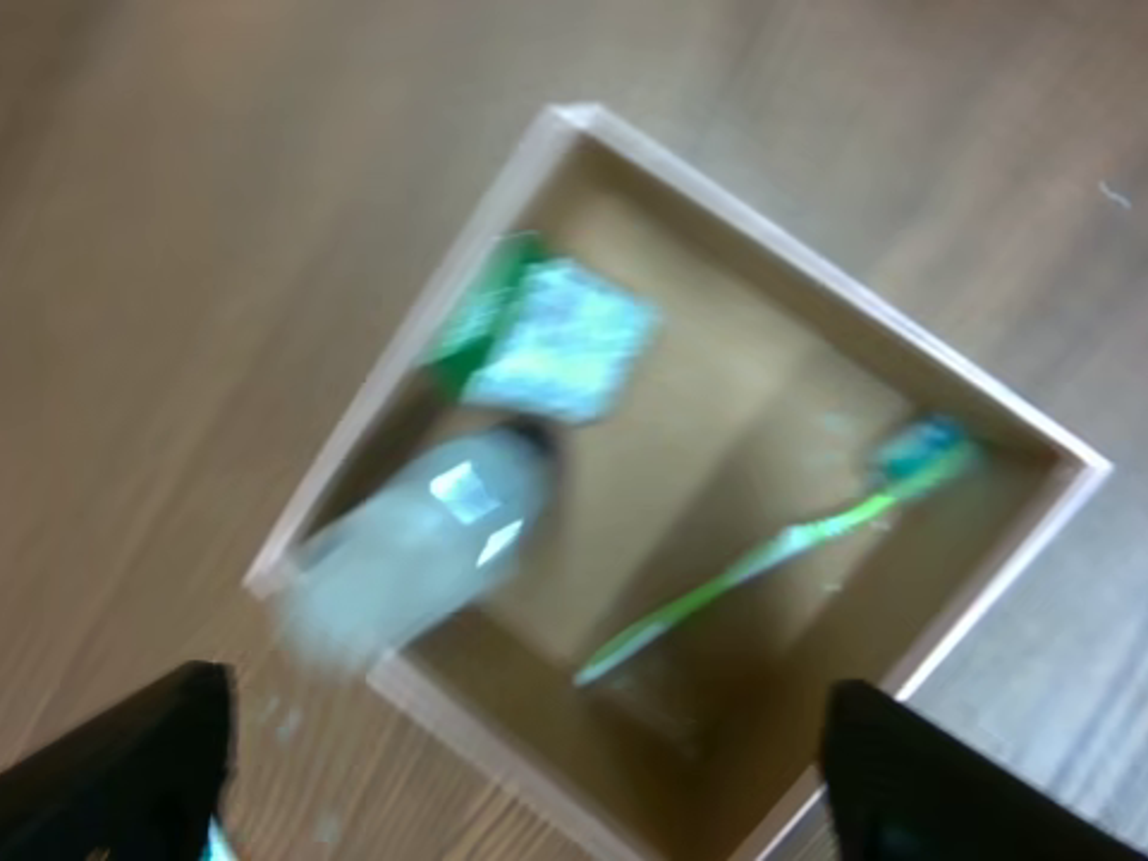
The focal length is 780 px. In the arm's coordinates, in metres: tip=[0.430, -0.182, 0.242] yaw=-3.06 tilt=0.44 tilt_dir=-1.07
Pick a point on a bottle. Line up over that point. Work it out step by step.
Bottle: pixel (410, 558)
Spot straight below the gripper: (630, 481)
Offset right in the picture ≈ -0.054 m
Offset up in the picture ≈ -0.009 m
Picture right, in the arm's axes = (cos(yaw), sin(yaw)) = (cos(-3.06), sin(-3.06)) = (-0.997, -0.082)
Picture up, in the arm's axes = (-sin(yaw), cos(yaw)) = (0.082, -0.997)
Move = offset right · picture right + offset up · picture up = -0.054 · (-0.997, -0.082) + (-0.009) · (0.082, -0.997) = (0.053, 0.013) m
Goal = tip + move = (0.430, -0.182) + (0.053, 0.013) = (0.483, -0.169) m
Distance to move = √(0.053² + 0.013²) = 0.055 m
Lined up before the move (within 0.02 m)? 0.055 ≥ 0.02, so no
